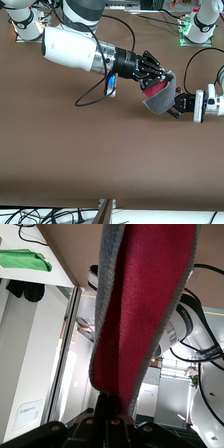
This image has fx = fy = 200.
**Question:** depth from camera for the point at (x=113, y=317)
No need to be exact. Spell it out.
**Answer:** one hundred fifty-nine millimetres

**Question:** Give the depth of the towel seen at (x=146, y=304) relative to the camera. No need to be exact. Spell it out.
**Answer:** one hundred forty-four millimetres

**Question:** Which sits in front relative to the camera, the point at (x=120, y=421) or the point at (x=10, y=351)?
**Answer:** the point at (x=120, y=421)

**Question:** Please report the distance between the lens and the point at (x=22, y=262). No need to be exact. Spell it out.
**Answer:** one thousand thirty-nine millimetres

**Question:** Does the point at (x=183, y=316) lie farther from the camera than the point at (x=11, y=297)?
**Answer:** no

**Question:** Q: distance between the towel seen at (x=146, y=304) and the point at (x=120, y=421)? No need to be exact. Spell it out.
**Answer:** eighty-two millimetres

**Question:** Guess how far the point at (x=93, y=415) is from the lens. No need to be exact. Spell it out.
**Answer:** one hundred twenty-eight millimetres

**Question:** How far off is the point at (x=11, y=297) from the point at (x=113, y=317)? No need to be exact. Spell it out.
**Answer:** two thousand seven hundred twenty-two millimetres

